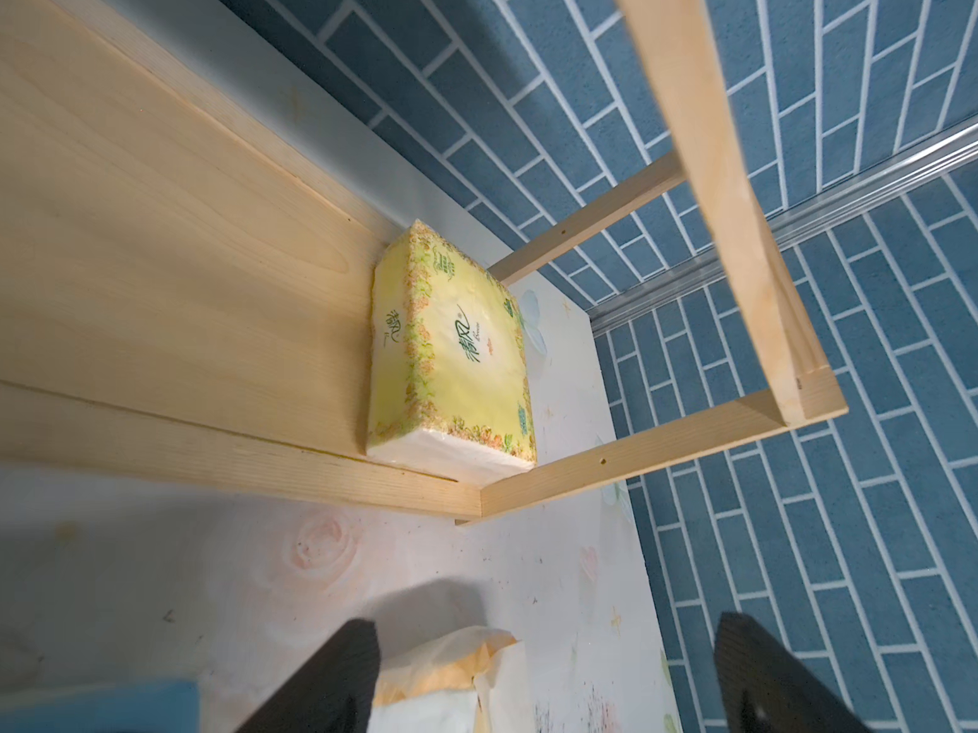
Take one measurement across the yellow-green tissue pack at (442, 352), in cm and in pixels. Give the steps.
Real size ~ 8.9 cm
Opposite edges: (373, 350), (525, 356)
Apparent size = sqrt((525 - 373)**2 + (356 - 350)**2) = 152 px
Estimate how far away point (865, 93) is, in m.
0.439
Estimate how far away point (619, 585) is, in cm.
46.6
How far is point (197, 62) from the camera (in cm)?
22.8
